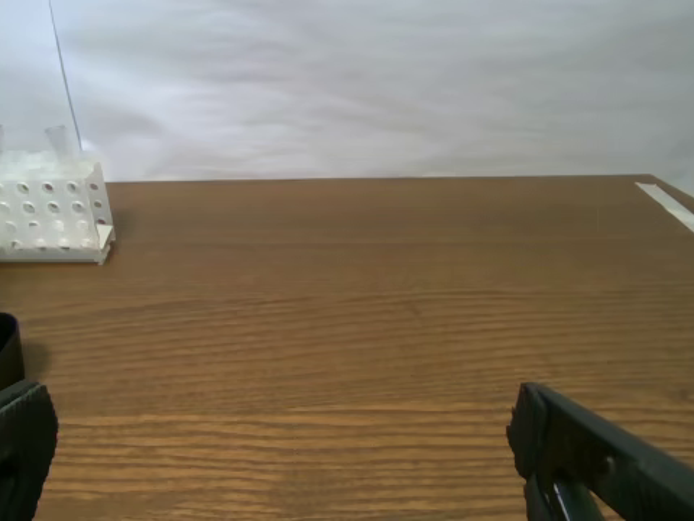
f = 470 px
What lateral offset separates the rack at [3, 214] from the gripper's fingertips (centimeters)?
27.3 cm to the left.
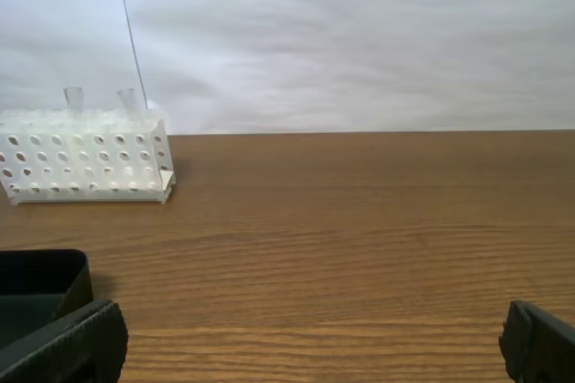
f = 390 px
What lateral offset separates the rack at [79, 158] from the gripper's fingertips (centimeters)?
27.6 cm to the left.
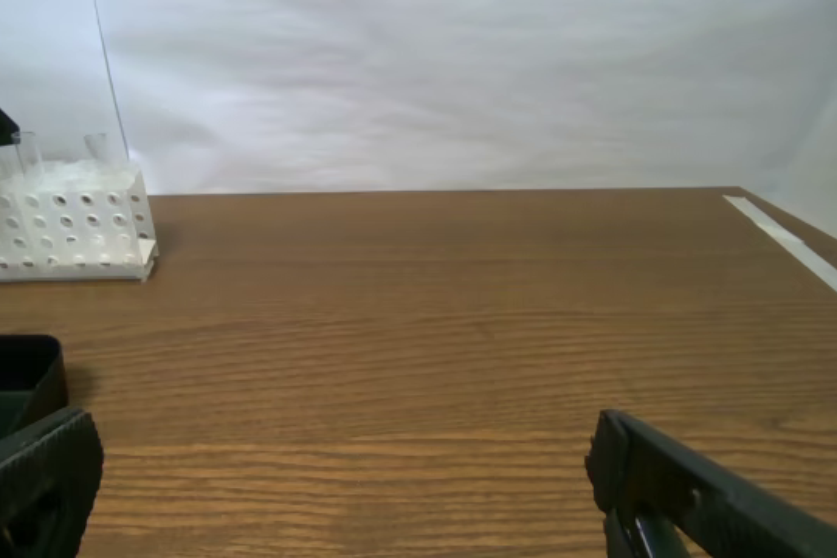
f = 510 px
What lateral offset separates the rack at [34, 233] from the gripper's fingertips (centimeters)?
28.3 cm to the left.
